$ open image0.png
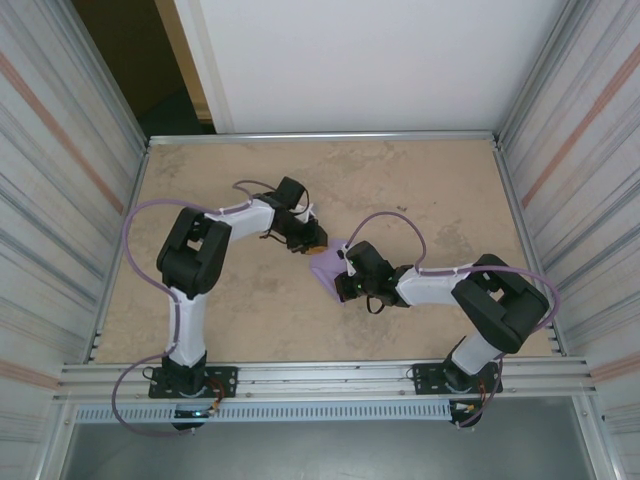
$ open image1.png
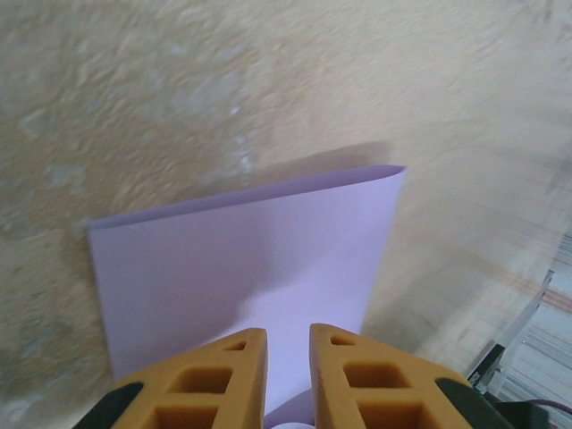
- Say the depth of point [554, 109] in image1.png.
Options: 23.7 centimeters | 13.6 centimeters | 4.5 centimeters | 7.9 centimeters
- 23.7 centimeters
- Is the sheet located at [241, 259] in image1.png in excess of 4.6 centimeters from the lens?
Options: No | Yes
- Yes
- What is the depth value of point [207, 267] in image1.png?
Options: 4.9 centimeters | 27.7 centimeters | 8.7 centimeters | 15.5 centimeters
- 8.7 centimeters
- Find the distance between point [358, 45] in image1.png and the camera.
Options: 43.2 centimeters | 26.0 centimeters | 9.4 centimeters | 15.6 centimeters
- 9.4 centimeters
